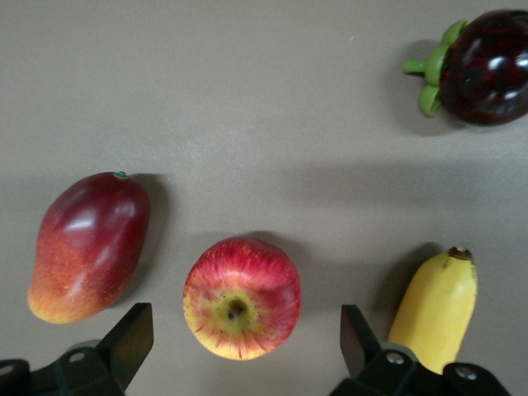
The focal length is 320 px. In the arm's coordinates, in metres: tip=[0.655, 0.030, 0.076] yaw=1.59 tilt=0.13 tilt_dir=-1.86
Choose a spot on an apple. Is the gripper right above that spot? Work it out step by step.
Apple: pixel (242, 298)
Spot straight below the gripper: (252, 309)
Offset right in the image ≈ -0.006 m
Offset up in the image ≈ 0.006 m
Image right, in the arm's axes = (cos(yaw), sin(yaw)) = (cos(1.59), sin(1.59)) = (-0.019, 1.000)
Image up, in the arm's axes = (-sin(yaw), cos(yaw)) = (-1.000, -0.019)
Move = offset right · image right + offset up · image up = -0.006 · (-0.019, 1.000) + 0.006 · (-1.000, -0.019) = (-0.006, -0.006) m
Target = tip + move = (0.655, 0.030) + (-0.006, -0.006) = (0.649, 0.024) m
Distance to move = √((-0.006)² + (-0.006)²) = 0.008 m
Lined up (within 0.02 m)? 0.008 < 0.02, so yes
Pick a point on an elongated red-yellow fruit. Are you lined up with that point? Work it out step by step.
Elongated red-yellow fruit: pixel (87, 246)
Spot straight below the gripper: (252, 309)
Offset right in the image ≈ -0.104 m
Offset up in the image ≈ 0.034 m
Image right, in the arm's axes = (cos(yaw), sin(yaw)) = (cos(1.59), sin(1.59)) = (-0.019, 1.000)
Image up, in the arm's axes = (-sin(yaw), cos(yaw)) = (-1.000, -0.019)
Move = offset right · image right + offset up · image up = -0.104 · (-0.019, 1.000) + 0.034 · (-1.000, -0.019) = (-0.032, -0.105) m
Target = tip + move = (0.655, 0.030) + (-0.032, -0.105) = (0.623, -0.075) m
Distance to move = √((-0.032)² + (-0.105)²) = 0.110 m
Lined up (within 0.02 m)? 0.110 ≥ 0.02, so no
